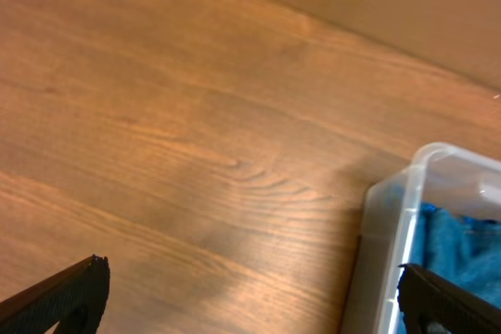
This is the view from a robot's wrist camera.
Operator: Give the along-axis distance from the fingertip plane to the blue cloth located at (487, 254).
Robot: The blue cloth located at (487, 254): 7.5 in.
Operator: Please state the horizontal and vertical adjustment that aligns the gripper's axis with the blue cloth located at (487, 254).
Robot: In the end effector's frame, pointing the fingers straight at the blue cloth located at (487, 254) calls for a shift of 10.5 in to the right and 6.5 in down.
